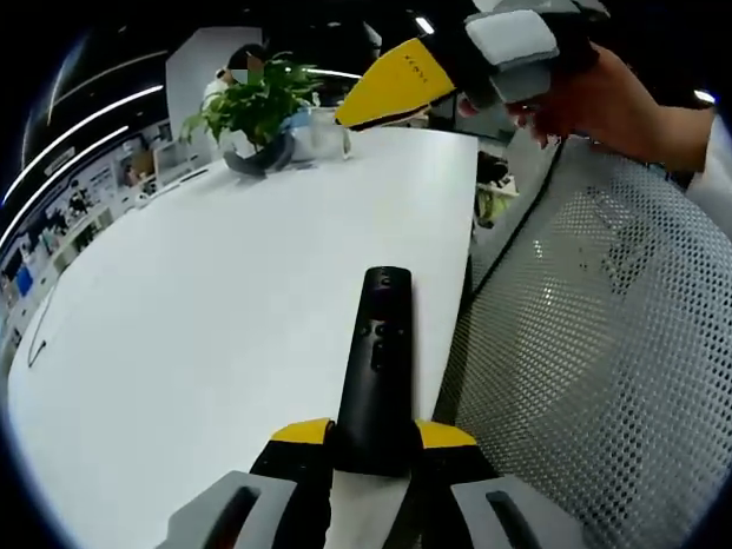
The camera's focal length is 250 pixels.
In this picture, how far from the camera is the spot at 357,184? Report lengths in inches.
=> 16.1 in from the camera.
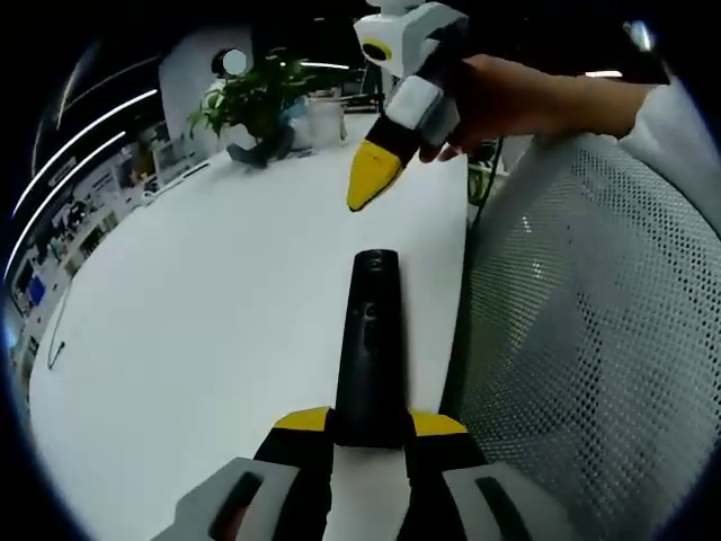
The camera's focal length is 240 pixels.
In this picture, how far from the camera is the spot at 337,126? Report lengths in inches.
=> 19.5 in from the camera.
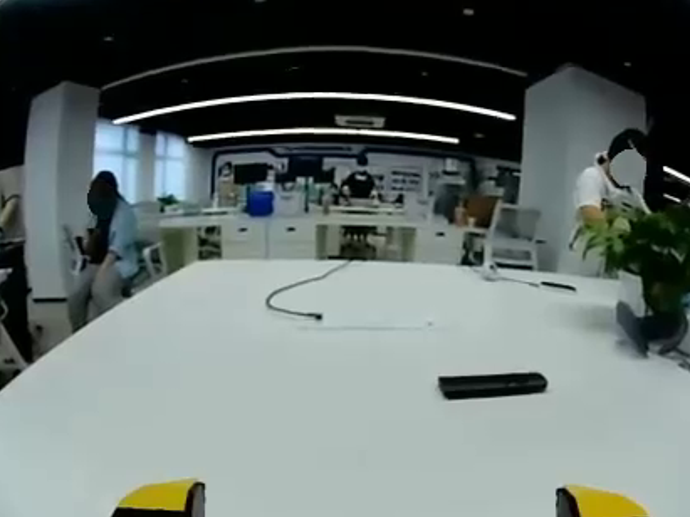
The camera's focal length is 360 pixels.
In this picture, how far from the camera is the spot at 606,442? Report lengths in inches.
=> 10.6 in from the camera.
